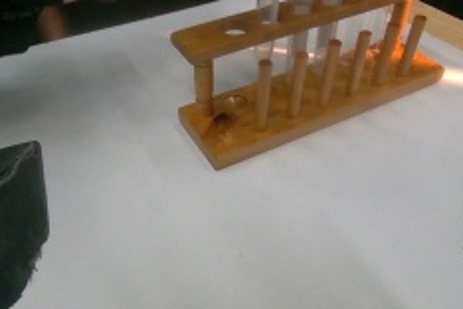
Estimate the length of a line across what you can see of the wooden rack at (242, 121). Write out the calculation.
Actual span ≈ 19.3 cm
Opposite edges: (197, 100), (419, 36)
Span in the image = √((419 - 197)² + (100 - 36)²) = 231 px
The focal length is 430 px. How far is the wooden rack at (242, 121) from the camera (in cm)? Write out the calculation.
Distance from the camera = focal length × actual span / span in the image = 430 × 19.3 / 231 = 35.9 cm
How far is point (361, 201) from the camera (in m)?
0.295
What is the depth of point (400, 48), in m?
0.413
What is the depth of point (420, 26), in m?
0.349
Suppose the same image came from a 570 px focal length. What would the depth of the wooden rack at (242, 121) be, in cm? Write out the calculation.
Distance from the camera = focal length × actual span / span in the image = 570 × 19.3 / 231 = 47.6 cm
